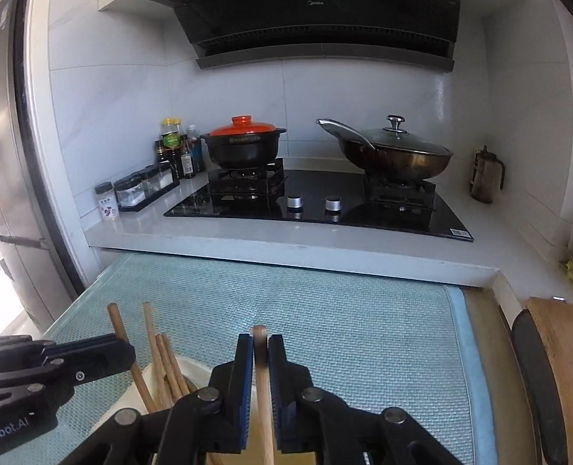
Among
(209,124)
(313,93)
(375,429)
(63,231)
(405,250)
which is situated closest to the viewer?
(375,429)

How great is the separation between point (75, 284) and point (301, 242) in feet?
2.281

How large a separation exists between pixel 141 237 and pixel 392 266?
0.540m

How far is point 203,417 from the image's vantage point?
0.059 metres

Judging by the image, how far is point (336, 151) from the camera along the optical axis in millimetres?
944

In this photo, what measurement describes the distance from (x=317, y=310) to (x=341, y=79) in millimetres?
793

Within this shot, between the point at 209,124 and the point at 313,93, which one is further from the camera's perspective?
the point at 209,124

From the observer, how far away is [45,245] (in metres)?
0.605

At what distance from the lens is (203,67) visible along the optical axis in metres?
0.807

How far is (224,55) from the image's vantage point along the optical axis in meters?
0.763

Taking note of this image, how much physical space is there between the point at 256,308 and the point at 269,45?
32.04 inches

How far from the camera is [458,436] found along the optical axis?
199 mm

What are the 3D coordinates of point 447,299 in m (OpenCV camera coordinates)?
(0.292, 0.107, 0.408)

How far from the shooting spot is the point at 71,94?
48.8 cm

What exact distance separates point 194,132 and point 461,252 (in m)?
0.970

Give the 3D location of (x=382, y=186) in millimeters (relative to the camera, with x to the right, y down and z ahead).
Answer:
(240, -119, 633)

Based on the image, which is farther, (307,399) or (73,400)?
(73,400)

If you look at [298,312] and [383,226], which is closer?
[298,312]

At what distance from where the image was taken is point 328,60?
31.20 inches

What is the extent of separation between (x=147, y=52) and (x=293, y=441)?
115.2cm

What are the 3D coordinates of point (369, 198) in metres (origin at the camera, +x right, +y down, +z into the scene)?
(0.209, -0.088, 0.650)

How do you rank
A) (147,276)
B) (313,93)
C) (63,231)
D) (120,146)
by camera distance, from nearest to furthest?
(147,276) < (63,231) < (120,146) < (313,93)

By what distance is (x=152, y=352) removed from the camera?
0.184m
